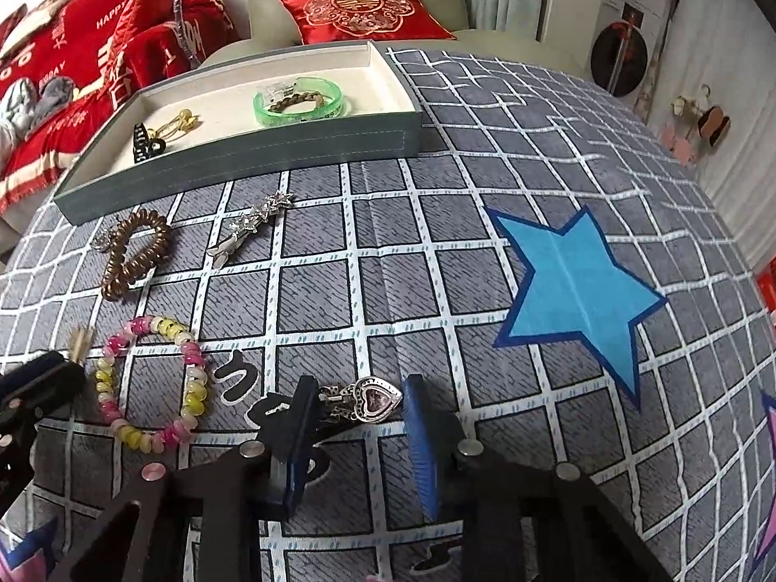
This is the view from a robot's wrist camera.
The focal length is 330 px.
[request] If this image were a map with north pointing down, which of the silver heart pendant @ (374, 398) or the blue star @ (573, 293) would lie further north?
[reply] The silver heart pendant
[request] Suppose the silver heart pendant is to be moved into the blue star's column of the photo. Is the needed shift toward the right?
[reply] Yes
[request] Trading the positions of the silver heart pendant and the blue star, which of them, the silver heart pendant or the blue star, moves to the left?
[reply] The blue star
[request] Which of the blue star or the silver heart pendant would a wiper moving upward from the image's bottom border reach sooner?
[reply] The silver heart pendant
